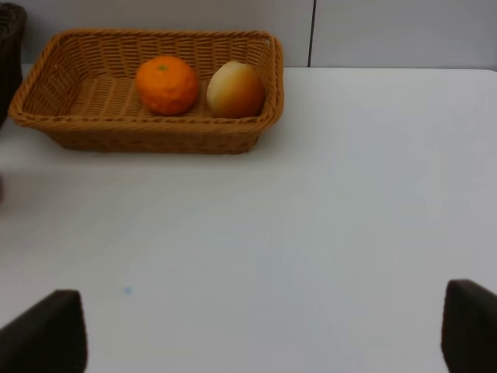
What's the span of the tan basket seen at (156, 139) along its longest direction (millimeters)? I'd say 301 millimeters.
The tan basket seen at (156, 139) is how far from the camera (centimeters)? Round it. Depth: 53 centimeters.
